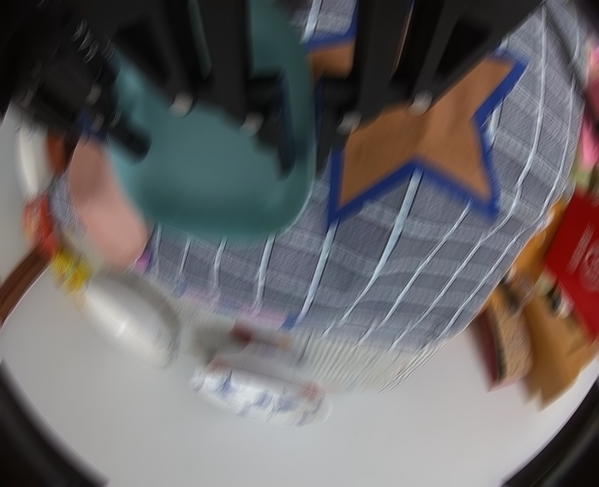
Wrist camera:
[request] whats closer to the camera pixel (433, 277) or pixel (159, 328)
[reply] Pixel (433, 277)
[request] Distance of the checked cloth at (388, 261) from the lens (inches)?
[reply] 6.1 inches
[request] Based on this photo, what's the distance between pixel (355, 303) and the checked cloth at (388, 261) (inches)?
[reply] 2.4 inches
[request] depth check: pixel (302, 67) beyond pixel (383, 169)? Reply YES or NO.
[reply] NO
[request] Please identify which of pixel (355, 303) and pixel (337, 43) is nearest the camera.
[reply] Pixel (337, 43)
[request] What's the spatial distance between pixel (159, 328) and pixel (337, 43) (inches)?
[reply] 13.8 inches
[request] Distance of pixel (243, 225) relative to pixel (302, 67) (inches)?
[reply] 4.0 inches
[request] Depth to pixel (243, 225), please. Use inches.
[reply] 5.8 inches
